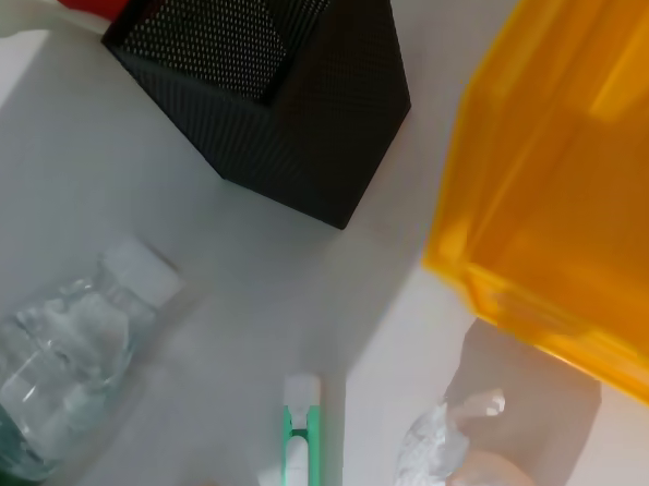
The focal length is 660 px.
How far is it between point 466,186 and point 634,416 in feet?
0.401

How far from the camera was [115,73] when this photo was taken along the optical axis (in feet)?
1.225

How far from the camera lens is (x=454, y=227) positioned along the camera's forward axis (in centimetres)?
21.4

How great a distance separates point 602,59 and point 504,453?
165 mm

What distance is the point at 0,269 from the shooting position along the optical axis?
342mm

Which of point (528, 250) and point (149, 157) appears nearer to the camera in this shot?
point (528, 250)

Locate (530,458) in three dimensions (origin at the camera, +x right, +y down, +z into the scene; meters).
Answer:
(0.079, 0.083, 0.254)

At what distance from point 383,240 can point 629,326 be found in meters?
0.106

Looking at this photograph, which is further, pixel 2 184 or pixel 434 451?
pixel 2 184

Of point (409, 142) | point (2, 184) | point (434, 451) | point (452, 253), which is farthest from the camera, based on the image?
point (2, 184)

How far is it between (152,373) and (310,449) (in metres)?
0.084

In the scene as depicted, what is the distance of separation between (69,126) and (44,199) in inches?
1.75

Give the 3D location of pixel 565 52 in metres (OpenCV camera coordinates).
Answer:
(0.080, -0.063, 0.219)

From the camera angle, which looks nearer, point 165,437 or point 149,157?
point 165,437

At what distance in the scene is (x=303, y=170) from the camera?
24.9 centimetres

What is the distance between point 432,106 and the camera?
0.318 metres

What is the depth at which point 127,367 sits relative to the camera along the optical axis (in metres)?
0.306

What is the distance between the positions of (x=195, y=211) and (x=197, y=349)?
70 mm

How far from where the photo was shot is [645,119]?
28.7 centimetres

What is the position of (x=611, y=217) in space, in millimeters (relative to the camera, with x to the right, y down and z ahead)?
(119, -11, 275)

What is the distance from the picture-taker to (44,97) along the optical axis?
0.379 meters

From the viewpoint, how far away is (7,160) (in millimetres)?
368

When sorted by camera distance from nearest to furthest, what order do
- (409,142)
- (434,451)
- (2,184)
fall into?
(434,451), (409,142), (2,184)
